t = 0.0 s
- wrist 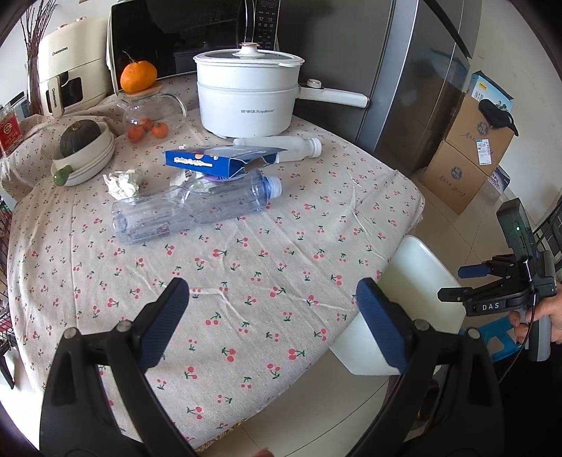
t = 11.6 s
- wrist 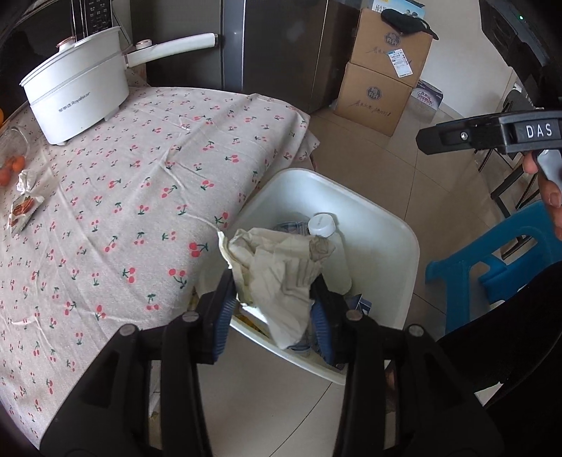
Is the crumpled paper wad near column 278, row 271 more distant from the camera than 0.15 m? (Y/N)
N
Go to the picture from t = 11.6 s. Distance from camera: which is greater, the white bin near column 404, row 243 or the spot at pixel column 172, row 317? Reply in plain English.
Of the white bin near column 404, row 243 and the spot at pixel column 172, row 317, the more remote from the camera is the white bin near column 404, row 243.
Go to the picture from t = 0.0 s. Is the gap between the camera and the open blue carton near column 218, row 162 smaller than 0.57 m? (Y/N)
Y
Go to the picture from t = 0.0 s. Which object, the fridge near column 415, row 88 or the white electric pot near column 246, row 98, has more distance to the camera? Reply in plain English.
Of the two, the fridge near column 415, row 88 and the white electric pot near column 246, row 98, the farther is the fridge.
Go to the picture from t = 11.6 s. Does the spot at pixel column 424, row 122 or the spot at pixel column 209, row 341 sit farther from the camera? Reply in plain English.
Depth comparison of the spot at pixel column 424, row 122 and the spot at pixel column 209, row 341: the farther is the spot at pixel column 424, row 122.
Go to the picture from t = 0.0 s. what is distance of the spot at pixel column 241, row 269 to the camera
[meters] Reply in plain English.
The photo places the spot at pixel column 241, row 269 at a depth of 0.246 m.
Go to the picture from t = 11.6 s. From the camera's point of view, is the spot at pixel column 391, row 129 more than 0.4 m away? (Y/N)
Y
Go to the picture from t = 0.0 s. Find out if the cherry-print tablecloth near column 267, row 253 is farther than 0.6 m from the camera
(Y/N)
N
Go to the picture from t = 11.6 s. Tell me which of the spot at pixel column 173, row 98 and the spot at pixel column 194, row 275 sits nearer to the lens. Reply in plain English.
Measured from the camera, the closer of the spot at pixel column 173, row 98 and the spot at pixel column 194, row 275 is the spot at pixel column 194, row 275.
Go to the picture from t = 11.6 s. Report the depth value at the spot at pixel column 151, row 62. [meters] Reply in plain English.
Relative to the camera, the spot at pixel column 151, row 62 sits at a depth of 0.488 m.
